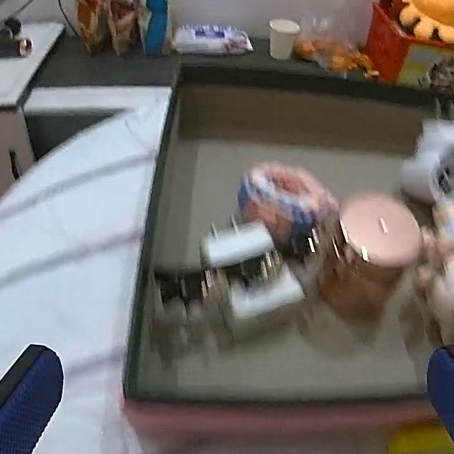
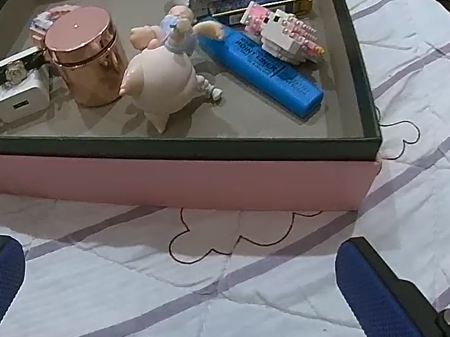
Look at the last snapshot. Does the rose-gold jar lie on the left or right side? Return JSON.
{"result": "left"}
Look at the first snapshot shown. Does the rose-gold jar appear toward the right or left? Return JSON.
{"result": "right"}
